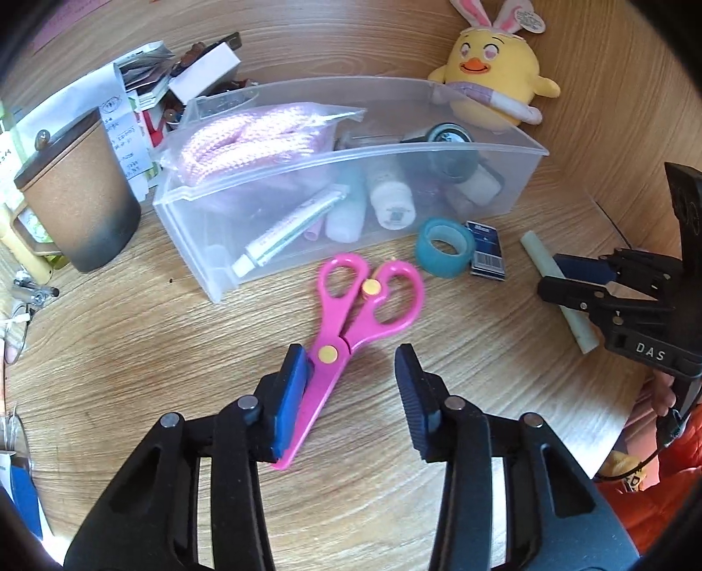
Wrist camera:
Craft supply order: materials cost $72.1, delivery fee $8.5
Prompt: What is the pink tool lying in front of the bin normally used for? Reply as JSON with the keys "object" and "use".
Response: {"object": "scissors", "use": "cutting paper and other thin materials"}

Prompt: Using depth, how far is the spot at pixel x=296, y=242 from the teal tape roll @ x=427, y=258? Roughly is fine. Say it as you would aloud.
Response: Eight centimetres.

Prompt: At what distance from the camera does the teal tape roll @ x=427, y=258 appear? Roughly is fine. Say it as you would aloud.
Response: Sixteen centimetres.

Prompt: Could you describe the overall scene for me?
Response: A wood-grain surface holds a clear plastic bin of assorted supplies, with a pair of scissors and a roll of tape in front of it. A yellow plush toy with bunny ears sits behind the bin, and a brown and black lidded container stands to the left. Black gripper jaws reach in from the bottom, and another black device is visible on the right.

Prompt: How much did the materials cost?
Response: $72.1

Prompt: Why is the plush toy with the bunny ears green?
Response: It isn't green; it's yellow.

